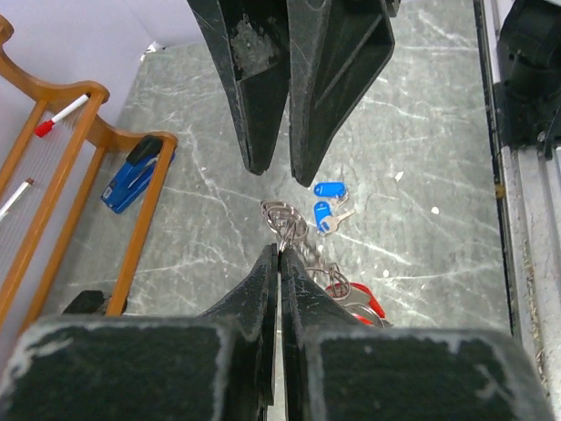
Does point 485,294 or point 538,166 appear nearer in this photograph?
point 485,294

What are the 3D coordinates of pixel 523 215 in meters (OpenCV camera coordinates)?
(0.296, 0.006, 0.428)

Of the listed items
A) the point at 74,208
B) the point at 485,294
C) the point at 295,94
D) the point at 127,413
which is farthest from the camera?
the point at 74,208

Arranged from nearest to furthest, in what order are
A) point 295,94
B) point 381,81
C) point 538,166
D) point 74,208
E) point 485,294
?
point 295,94 → point 485,294 → point 538,166 → point 381,81 → point 74,208

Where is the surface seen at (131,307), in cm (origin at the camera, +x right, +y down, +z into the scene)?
(-23.4, 15.2, 55.9)

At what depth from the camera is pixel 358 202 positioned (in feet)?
1.67

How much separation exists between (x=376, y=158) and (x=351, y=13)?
0.40m

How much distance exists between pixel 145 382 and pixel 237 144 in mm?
620

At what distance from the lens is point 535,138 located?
44.8cm

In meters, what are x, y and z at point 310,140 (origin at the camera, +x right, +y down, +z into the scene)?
(0.013, -0.030, 0.154)

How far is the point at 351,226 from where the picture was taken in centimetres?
49.6

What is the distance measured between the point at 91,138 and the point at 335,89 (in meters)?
0.67

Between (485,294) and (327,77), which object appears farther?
(485,294)

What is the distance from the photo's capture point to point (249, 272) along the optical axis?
0.52 metres

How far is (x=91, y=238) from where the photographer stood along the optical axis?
649 millimetres

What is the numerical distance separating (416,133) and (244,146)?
16.70 inches

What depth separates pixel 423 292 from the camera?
42.9 centimetres

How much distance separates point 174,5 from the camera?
0.79 m

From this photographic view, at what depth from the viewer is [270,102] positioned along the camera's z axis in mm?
178

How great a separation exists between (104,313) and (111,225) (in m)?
0.17

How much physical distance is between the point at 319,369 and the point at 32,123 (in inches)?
27.89

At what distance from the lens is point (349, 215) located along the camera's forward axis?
503mm

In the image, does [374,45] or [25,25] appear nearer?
[374,45]
